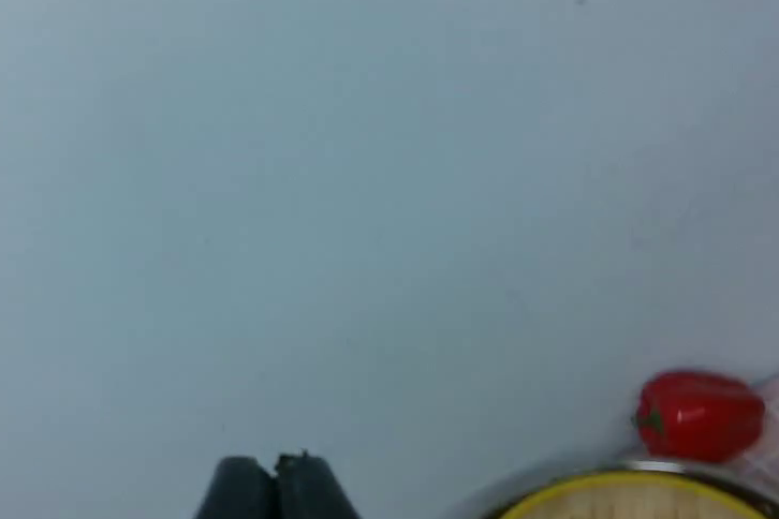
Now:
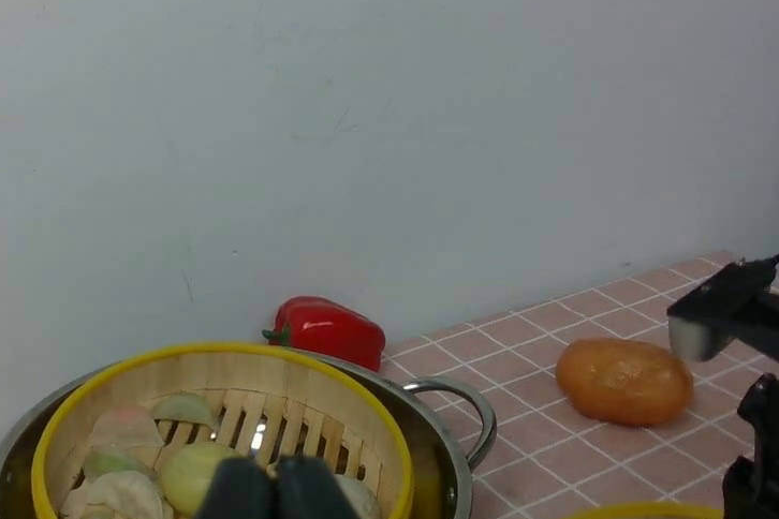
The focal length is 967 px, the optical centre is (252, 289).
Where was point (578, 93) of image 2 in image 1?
out of view
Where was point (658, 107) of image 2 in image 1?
out of view
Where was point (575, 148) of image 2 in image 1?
out of view
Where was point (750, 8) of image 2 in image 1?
out of view
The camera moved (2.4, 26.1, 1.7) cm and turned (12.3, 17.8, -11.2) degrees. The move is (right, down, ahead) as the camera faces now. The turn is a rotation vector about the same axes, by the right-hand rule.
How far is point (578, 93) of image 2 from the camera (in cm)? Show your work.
In image 1: out of view, so can't triangulate
Depth by eye ≈ 80.0 cm
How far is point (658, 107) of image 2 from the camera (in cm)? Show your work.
In image 1: out of view, so can't triangulate
Depth by eye ≈ 85.2 cm
